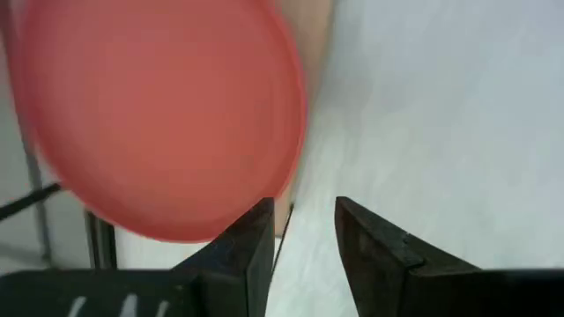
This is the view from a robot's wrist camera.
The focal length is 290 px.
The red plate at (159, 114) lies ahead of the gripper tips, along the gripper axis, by 115 millimeters.
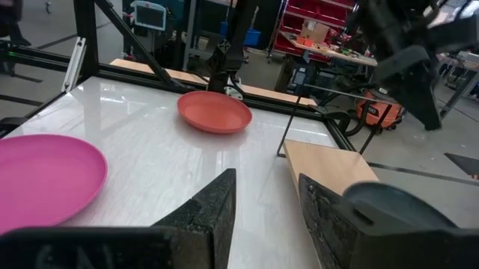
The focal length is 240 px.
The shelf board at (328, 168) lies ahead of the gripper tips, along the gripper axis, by 341 millimeters.
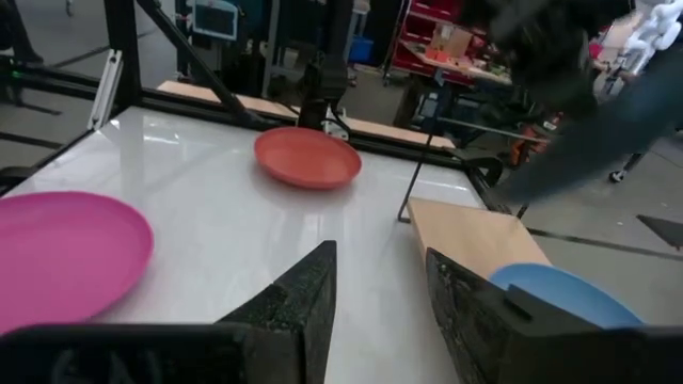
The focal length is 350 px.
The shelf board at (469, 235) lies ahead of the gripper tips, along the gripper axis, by 343 millimeters.
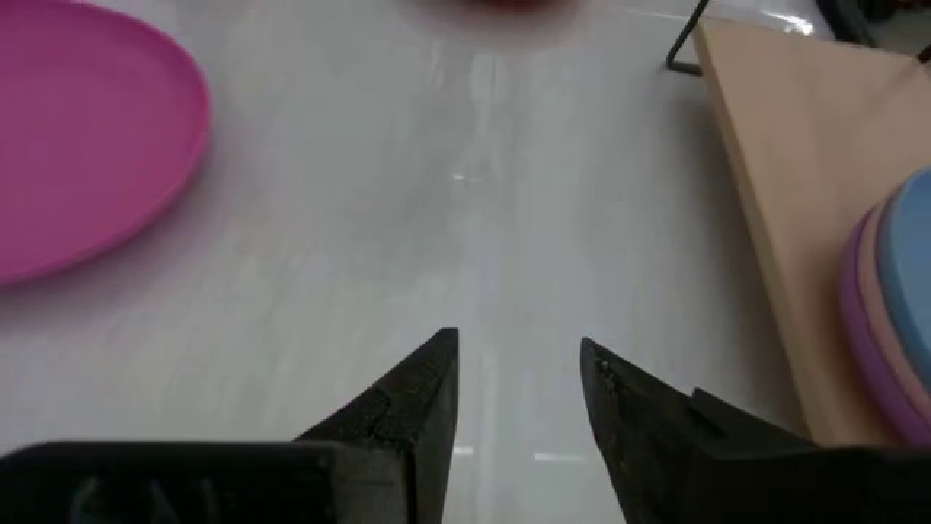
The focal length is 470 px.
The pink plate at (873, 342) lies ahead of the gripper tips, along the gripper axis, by 92 millimeters.
